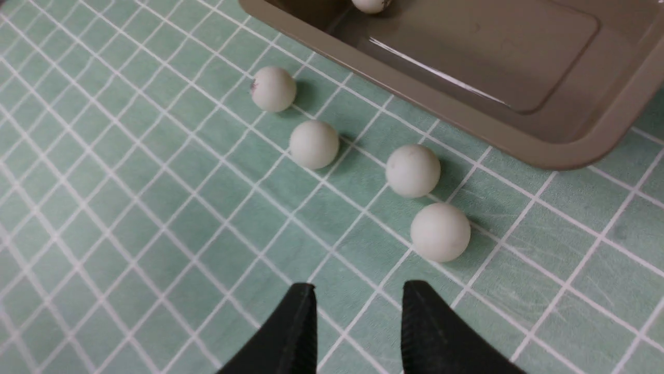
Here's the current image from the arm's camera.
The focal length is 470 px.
the point at x=561, y=344 or the point at x=521, y=174 farther away - The point at x=521, y=174.
proximity winner the point at x=560, y=343 vs the point at x=181, y=177 - The point at x=560, y=343.
the point at x=644, y=165 range from camera - 32.9 cm.
the point at x=567, y=218 to the point at x=521, y=174 dist - 4.5 cm.
the point at x=171, y=343 depth - 38.8 cm.
the point at x=567, y=218 observed depth - 33.1 cm.
Euclidean distance the point at x=644, y=165 to the point at x=171, y=343 - 38.2 cm.
line length the point at x=560, y=343 to the point at x=181, y=177 - 34.7 cm.
